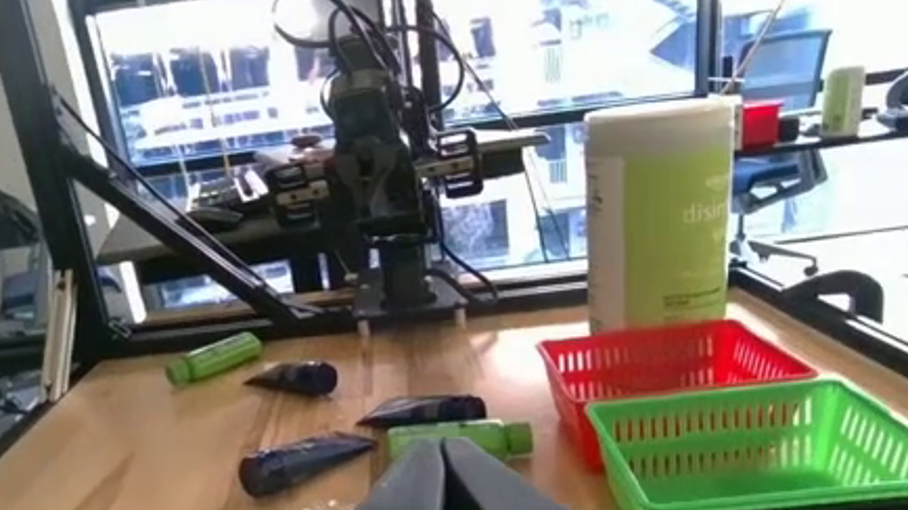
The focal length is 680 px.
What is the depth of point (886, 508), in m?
0.288
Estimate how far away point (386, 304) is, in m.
0.746
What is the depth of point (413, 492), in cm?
8.3
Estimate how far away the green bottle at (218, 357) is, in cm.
68.7
